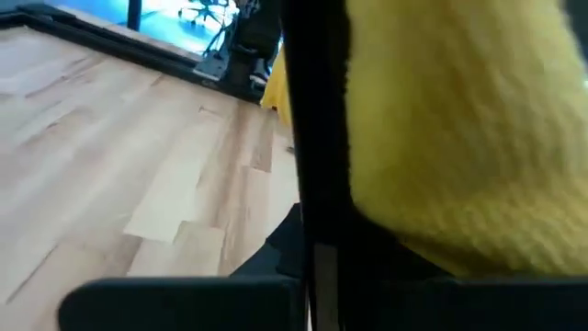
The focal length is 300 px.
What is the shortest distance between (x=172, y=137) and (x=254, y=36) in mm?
242

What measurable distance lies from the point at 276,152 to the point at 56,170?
0.28 m

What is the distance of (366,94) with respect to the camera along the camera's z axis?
0.211 feet

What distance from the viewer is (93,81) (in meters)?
0.46

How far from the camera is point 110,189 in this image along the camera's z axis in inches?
11.74

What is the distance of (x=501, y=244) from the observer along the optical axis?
6.6 cm

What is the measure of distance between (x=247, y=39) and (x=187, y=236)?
0.38 meters

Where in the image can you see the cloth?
[460, 138]

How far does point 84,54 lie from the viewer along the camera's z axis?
0.52m

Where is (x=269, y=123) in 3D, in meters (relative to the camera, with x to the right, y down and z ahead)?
(-0.049, -0.083, 0.555)

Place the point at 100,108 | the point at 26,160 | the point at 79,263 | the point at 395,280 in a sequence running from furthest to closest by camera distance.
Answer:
the point at 100,108 > the point at 26,160 > the point at 79,263 > the point at 395,280

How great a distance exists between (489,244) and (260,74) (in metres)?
0.59

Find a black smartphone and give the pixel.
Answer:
(316, 138)

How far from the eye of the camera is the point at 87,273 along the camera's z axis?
225mm

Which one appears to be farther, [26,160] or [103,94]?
[103,94]

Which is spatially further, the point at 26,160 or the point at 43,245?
the point at 26,160

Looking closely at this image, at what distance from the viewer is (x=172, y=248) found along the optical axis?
0.884 feet

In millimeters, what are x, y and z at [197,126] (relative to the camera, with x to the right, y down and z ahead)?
(-152, -64, 457)

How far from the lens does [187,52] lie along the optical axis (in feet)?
2.16
